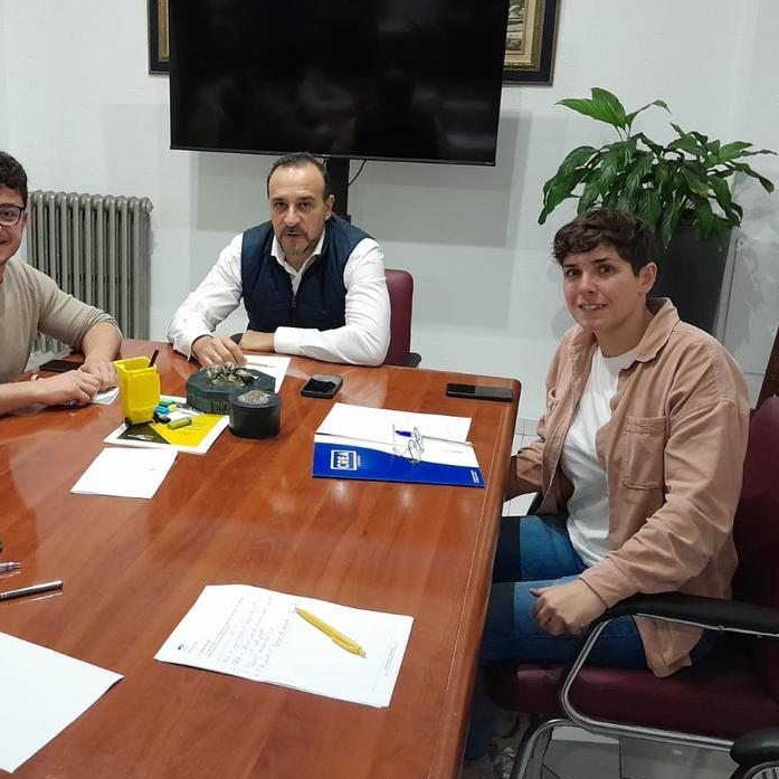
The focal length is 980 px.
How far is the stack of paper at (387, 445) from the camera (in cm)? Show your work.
Opposite edges: (313, 440), (475, 451)
Physical size across the line of sight ≈ 31.8 cm
Size in pixels = √((475 - 313)² + (451 - 440)²) = 162 px
Depth = focal length · physical size / size in pixels = 980 · 31.8 / 162 = 192.4 cm
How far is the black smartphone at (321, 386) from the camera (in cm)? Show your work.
Opposite edges: (303, 385), (340, 388)
Physical size across the line of sight ≈ 8.7 cm
Size in pixels = √((340 - 303)² + (388 - 385)²) = 37 px
Depth = focal length · physical size / size in pixels = 980 · 8.7 / 37 = 230.4 cm
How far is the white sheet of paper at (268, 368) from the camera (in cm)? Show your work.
Opposite edges: (245, 359), (291, 359)
Physical size across the line of sight ≈ 11.4 cm
Size in pixels = 291 - 245 = 46 px
Depth = focal length · physical size / size in pixels = 980 · 11.4 / 46 = 242.9 cm
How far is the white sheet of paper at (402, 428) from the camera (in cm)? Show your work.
Opposite edges: (321, 421), (468, 439)
Physical size across the line of sight ≈ 30.9 cm
Size in pixels = √((468 - 321)² + (439 - 421)²) = 148 px
Depth = focal length · physical size / size in pixels = 980 · 30.9 / 148 = 204.6 cm
